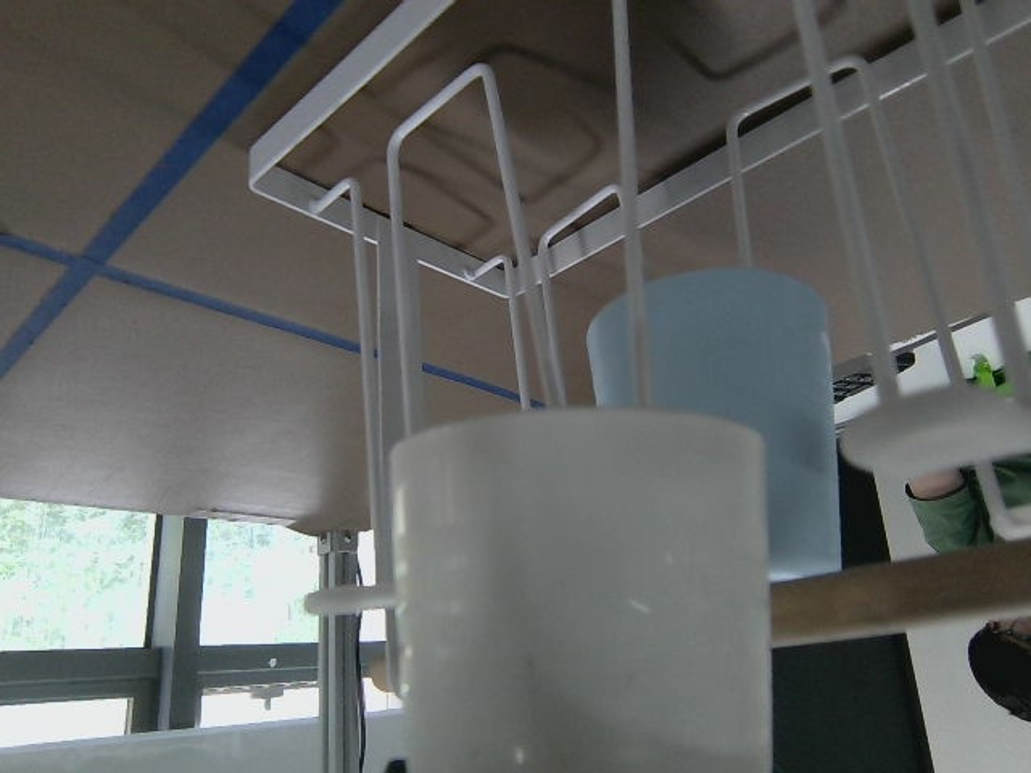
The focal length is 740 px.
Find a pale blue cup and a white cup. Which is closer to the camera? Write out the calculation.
Pale blue cup: at (735, 334), depth ≈ 20.0 cm
White cup: at (582, 548), depth ≈ 10.4 cm
Depths: 10.4 < 20.0
Answer: white cup
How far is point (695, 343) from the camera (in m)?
0.202
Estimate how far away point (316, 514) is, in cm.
74.8
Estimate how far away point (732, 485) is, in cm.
11.4
